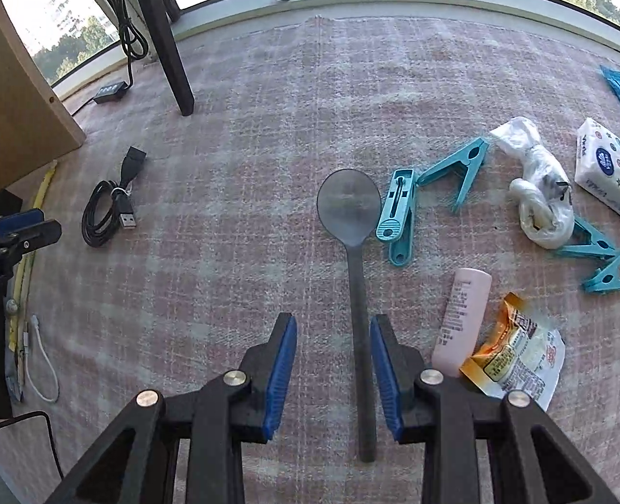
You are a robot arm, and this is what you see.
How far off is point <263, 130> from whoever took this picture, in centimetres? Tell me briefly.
Point <263, 130> is at a depth of 20.1 cm.
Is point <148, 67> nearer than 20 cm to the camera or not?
No
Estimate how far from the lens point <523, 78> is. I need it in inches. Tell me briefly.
Measured from the camera, point <523, 78> is 6.7 in away.
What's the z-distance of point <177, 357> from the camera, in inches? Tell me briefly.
Point <177, 357> lies at roughly 6.7 in from the camera.
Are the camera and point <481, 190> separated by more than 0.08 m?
Yes
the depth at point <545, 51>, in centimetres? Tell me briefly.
The distance between the lens and point <545, 51> is 17.2 cm.
